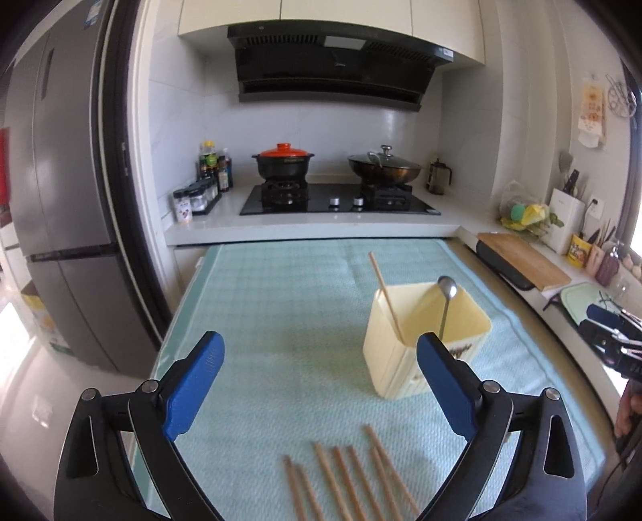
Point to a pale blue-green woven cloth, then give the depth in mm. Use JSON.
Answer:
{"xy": [281, 305], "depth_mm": 503}

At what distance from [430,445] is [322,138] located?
1236 mm

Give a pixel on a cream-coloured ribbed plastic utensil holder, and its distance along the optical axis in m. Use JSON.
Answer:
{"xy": [391, 355], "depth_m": 0.285}

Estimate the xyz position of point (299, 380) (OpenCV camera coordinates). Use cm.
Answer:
(-3.1, 17.7, 35.2)

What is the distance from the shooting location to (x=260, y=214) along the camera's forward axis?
2.597ft

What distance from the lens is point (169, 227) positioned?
0.704 meters

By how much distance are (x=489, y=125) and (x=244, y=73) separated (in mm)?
1058

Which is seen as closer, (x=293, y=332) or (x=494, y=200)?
(x=293, y=332)

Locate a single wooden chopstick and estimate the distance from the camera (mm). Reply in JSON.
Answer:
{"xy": [386, 297], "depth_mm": 348}

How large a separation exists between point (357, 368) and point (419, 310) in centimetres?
13.7

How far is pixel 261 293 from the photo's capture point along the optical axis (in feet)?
1.750

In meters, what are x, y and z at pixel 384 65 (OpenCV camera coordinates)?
(0.284, -0.866, 0.781)

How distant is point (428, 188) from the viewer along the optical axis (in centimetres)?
121.1

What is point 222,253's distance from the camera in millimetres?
677

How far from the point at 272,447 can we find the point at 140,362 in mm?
1050

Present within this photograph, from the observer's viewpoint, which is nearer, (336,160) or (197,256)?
(197,256)

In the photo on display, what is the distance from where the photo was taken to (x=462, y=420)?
0.205 feet

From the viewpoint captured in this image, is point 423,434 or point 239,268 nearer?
point 423,434

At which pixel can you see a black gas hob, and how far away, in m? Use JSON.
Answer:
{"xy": [339, 200], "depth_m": 0.841}

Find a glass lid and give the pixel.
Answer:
[396,161]

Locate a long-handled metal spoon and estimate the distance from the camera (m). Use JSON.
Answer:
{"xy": [446, 305], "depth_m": 0.356}

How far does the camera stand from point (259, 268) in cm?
62.1

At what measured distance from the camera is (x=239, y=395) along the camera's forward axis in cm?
32.0
